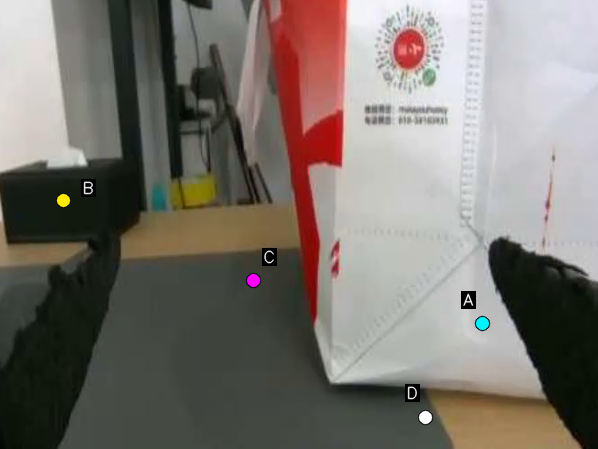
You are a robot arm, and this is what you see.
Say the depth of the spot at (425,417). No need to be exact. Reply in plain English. The spot at (425,417) is at a depth of 32 centimeters.
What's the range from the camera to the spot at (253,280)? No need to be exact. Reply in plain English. Relative to the camera, the spot at (253,280) sits at a depth of 54 centimeters.
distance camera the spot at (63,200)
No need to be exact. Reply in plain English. The spot at (63,200) has a depth from the camera of 69 centimeters.
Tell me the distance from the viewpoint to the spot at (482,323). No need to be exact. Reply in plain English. The range from the camera to the spot at (482,323) is 33 centimeters.
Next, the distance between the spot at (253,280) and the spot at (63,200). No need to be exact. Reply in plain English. The estimated distance from the spot at (63,200) to the spot at (253,280) is 37 centimeters.
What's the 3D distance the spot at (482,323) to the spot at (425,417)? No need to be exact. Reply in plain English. The vector from the spot at (482,323) to the spot at (425,417) has a length of 7 centimeters.
